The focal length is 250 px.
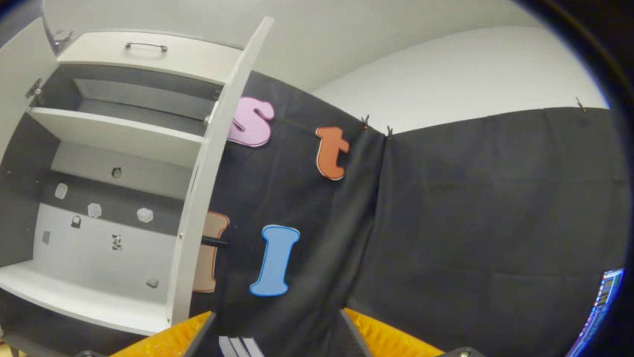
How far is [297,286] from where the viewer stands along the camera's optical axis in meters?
0.866

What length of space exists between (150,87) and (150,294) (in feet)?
2.190

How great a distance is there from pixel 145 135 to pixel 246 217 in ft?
1.684

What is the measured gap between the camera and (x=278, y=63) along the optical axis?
1748mm

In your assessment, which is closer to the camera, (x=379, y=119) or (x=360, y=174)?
(x=360, y=174)

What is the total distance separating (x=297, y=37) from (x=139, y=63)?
140.7 centimetres

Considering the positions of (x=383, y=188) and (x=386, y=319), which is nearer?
(x=386, y=319)

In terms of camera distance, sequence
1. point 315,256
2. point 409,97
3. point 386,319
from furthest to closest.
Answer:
point 409,97 → point 315,256 → point 386,319

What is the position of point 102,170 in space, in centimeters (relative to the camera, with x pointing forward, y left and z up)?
(49.3, 61.2, 6.0)

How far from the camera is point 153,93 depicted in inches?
19.60

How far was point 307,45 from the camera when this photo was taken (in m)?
1.545

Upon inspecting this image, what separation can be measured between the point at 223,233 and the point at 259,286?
0.278 metres

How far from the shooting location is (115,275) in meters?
0.445

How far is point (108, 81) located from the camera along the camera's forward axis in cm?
41.0

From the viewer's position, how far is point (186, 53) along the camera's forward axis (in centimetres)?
45.6

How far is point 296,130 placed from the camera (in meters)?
0.997

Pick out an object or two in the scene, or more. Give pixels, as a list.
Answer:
- handle [147,45]

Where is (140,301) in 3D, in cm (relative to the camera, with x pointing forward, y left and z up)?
(44.3, 48.3, -37.5)
